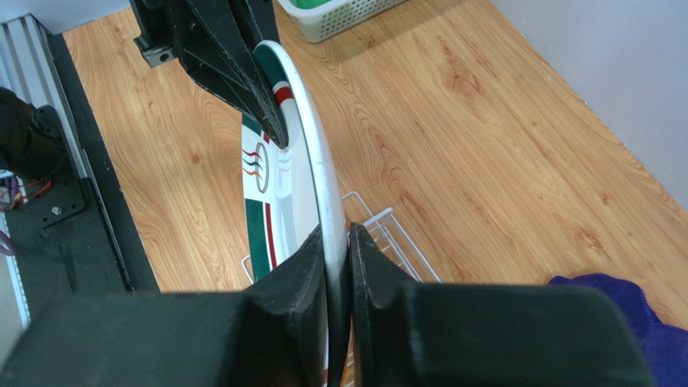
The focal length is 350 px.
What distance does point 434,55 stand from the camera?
1.937ft

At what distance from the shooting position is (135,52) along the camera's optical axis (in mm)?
593

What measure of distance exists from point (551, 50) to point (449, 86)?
0.18m

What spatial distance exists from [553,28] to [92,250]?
30.13 inches

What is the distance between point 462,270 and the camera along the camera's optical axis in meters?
0.47

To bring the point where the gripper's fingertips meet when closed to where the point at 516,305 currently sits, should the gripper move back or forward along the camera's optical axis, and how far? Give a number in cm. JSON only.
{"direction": "back", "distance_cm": 11.6}

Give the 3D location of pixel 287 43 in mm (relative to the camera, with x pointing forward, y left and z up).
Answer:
(599, 90, 256)

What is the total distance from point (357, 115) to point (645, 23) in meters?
0.39

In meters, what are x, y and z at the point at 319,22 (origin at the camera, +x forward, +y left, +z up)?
(0.527, 0.031, 0.256)

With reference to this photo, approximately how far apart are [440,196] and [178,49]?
399 mm

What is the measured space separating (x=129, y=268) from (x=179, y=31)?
0.41 metres

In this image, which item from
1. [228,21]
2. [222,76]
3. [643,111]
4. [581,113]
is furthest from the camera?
[581,113]

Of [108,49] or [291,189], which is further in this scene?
[108,49]

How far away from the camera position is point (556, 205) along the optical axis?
19.79 inches

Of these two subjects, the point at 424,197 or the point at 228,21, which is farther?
the point at 424,197

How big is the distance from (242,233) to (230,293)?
47.4 cm

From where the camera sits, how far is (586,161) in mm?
525

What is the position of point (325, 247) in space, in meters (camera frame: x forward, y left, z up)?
(0.111, 0.004, -0.018)

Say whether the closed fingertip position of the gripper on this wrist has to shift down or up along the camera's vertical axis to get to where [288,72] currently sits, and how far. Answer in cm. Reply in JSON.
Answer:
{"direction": "up", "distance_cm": 6.7}

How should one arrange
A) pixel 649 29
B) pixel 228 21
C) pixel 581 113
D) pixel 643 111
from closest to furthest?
pixel 228 21 → pixel 649 29 → pixel 643 111 → pixel 581 113

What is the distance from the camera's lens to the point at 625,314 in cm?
43.0

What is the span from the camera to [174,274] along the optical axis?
472 millimetres

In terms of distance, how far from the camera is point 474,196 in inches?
19.98

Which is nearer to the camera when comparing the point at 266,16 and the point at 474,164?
the point at 266,16

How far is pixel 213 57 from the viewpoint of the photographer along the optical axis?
0.663 feet

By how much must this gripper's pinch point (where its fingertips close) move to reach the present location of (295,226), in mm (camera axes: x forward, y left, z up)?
(78, 28, -6)

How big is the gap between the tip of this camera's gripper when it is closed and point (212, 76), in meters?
0.14
